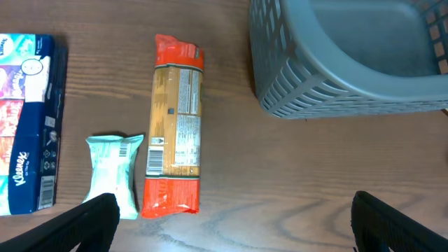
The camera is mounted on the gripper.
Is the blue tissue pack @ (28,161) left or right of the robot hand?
Left

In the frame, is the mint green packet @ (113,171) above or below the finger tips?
Above

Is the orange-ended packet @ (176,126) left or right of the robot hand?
Left

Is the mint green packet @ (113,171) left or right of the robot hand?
Left

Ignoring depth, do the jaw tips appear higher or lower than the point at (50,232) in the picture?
Higher

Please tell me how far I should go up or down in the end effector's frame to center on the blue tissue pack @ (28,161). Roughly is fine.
Down by 11 cm

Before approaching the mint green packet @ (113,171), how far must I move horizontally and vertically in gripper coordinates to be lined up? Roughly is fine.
Left by 17 cm, down by 14 cm

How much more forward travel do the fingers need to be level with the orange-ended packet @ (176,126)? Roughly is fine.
25 cm

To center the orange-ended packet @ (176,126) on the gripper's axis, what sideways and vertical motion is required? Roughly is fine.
Left by 8 cm, down by 9 cm

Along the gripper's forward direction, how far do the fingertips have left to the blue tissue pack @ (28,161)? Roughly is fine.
18 cm

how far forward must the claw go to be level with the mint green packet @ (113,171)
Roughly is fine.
20 cm

